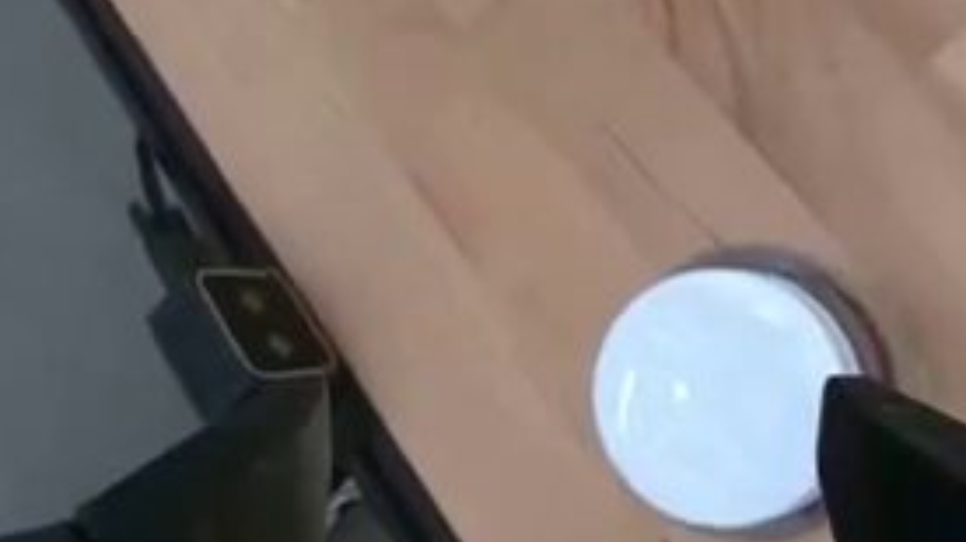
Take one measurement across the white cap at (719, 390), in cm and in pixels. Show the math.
Physical size ≈ 4.9 cm
Edge pixels: (676, 520), (758, 274)
Apparent size = √((758 − 676)² + (520 − 274)²) = 259 px
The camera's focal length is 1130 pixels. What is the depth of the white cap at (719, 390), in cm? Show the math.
Distance from the camera = focal length × physical size / apparent size = 1130 × 4.9 / 259 = 21.4 cm
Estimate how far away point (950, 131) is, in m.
0.309
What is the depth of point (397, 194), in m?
0.385
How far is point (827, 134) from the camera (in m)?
0.323
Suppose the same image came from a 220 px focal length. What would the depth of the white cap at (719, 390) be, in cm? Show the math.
Distance from the camera = focal length × physical size / apparent size = 220 × 4.9 / 259 = 4.2 cm
